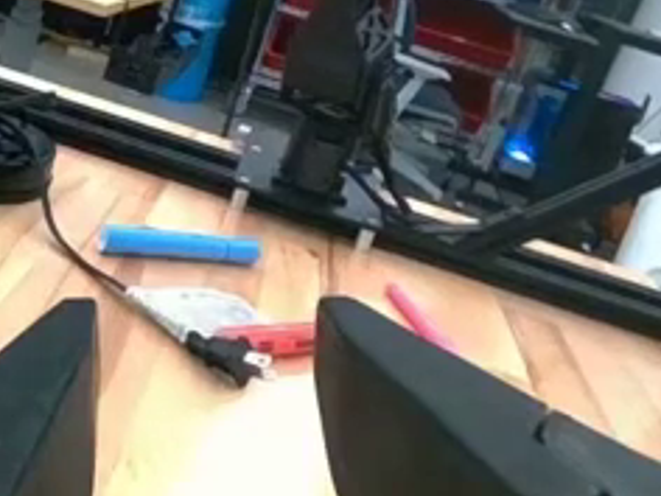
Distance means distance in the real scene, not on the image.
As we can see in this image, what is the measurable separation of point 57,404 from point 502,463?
0.04m

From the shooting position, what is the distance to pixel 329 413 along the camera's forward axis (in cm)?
10.4

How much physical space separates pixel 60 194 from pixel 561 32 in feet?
11.91

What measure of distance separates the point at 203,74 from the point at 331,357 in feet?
15.30

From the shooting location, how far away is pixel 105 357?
18.42 inches

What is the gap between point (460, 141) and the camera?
14.668 feet

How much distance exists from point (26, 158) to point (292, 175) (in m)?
0.24

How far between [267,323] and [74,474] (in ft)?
1.58

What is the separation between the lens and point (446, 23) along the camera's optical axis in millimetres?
4501

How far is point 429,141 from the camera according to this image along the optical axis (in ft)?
14.35

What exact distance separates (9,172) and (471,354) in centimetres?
33.5

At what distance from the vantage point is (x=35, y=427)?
0.07 meters

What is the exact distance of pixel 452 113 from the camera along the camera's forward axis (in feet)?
14.27

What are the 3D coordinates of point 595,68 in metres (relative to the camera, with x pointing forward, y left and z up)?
(4.146, -1.091, 0.774)

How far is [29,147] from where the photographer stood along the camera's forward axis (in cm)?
62.7

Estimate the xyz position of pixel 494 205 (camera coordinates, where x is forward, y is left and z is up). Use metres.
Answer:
(4.294, -0.696, 0.196)

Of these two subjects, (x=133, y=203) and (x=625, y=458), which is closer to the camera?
(x=625, y=458)

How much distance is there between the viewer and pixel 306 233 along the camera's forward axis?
29.43 inches

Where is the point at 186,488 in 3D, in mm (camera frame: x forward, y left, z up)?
(396, 64, -104)
